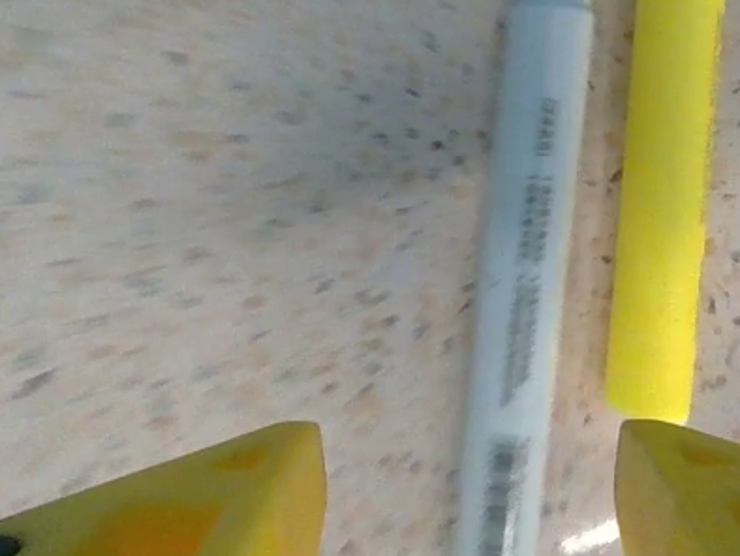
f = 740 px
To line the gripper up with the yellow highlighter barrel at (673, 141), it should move three centimetres to the right and three centimetres up.
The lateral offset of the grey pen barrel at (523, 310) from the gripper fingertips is one centimetre to the right.
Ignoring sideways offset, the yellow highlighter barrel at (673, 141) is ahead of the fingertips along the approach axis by four centimetres.
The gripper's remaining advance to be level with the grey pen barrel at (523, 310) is three centimetres.
